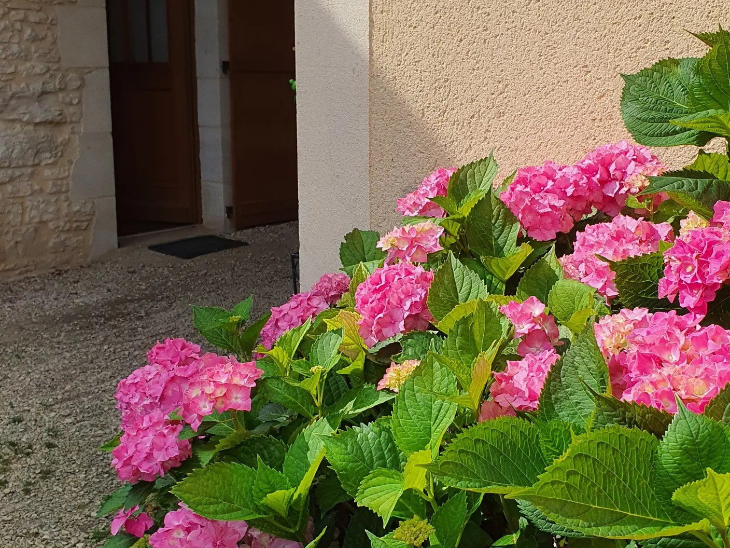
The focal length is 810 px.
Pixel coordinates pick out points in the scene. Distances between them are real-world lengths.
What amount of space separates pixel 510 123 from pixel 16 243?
13.7ft

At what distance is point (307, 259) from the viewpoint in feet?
7.40

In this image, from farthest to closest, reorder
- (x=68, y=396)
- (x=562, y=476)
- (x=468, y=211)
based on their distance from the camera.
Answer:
(x=68, y=396) > (x=468, y=211) > (x=562, y=476)

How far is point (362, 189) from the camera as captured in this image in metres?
2.03

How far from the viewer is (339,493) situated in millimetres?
926

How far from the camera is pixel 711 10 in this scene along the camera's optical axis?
56.3 inches

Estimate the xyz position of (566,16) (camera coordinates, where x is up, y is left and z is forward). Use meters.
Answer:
(0.52, -0.41, 1.62)

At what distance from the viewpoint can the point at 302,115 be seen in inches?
84.8

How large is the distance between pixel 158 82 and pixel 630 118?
5664mm

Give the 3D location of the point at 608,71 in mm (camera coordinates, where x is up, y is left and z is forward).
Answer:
(398, -479, 1577)

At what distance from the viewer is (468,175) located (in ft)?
4.51

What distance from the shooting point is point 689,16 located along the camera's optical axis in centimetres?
146

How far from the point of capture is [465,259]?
1304mm

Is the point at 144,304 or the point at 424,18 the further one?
the point at 144,304

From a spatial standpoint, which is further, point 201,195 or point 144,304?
point 201,195

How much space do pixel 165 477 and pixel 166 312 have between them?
11.7 ft

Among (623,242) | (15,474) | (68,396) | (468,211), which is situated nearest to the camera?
(623,242)

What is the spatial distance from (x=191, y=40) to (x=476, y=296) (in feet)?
18.3

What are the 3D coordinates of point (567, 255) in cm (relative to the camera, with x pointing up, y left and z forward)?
(3, -30, 119)

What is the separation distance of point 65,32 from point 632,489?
5211 millimetres

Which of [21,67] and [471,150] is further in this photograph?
[21,67]

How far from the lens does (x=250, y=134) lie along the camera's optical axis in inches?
250

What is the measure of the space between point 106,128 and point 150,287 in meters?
1.16
